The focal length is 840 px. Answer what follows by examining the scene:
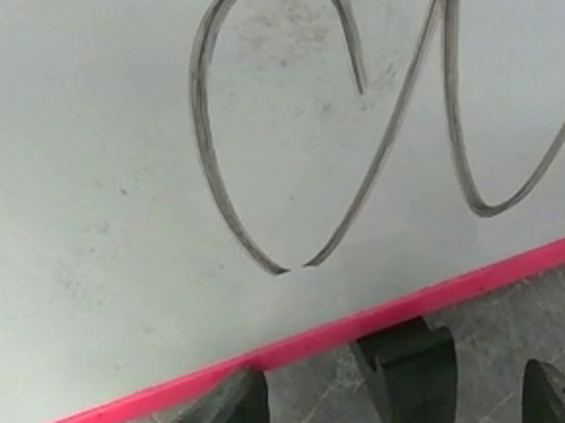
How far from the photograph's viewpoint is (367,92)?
0.109 meters

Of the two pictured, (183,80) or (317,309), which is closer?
(183,80)

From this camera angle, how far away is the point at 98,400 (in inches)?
5.45

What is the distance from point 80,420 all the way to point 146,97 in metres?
0.063

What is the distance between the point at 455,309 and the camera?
16.9 centimetres

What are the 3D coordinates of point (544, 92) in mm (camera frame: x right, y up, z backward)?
(37, 17, -116)

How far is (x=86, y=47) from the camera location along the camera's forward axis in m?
0.098

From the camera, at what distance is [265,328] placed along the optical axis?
0.137 m

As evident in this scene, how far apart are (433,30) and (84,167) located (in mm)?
46

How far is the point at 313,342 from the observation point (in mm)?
143

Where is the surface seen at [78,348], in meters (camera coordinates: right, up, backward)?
(-0.030, -0.021, -0.129)

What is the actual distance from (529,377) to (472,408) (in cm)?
4.0

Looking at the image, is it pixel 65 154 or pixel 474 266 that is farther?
pixel 474 266

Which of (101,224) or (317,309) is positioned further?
(317,309)

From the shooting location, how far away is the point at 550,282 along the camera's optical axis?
0.169 meters

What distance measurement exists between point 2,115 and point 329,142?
40 millimetres

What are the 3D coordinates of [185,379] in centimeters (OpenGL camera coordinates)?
(-1.6, -2.8, -14.1)

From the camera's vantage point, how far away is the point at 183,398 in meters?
0.144

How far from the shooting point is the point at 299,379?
0.558 feet

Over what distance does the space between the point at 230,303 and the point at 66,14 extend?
0.052 meters

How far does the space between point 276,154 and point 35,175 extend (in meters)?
0.030
